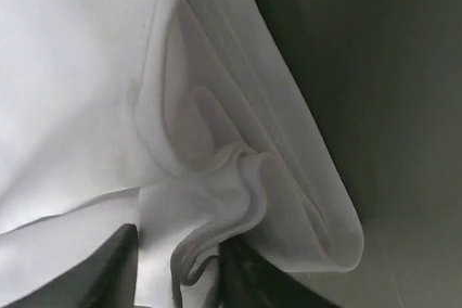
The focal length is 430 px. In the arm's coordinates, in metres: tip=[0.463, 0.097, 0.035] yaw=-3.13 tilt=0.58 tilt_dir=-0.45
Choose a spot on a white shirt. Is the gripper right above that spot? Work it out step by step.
White shirt: pixel (199, 235)
Going straight down, the gripper lands at: (178, 230)
Gap right in the image: about 0.015 m
Gap up in the image: about 0.015 m
Image right, in the arm's axes = (cos(yaw), sin(yaw)) = (cos(-3.13), sin(-3.13)) = (-1.000, -0.012)
Image up, in the arm's axes = (-sin(yaw), cos(yaw)) = (0.012, -1.000)
Move = gap right * image right + gap up * image up = 0.015 * (-1.000, -0.012) + 0.015 * (0.012, -1.000) = (-0.015, -0.015) m
New position = tip + move = (0.463, 0.097) + (-0.015, -0.015) = (0.448, 0.082) m
Distance to move = sqrt((-0.015)^2 + (-0.015)^2) = 0.021 m
Lined up (within 0.02 m)? 0.021 >= 0.02, so no
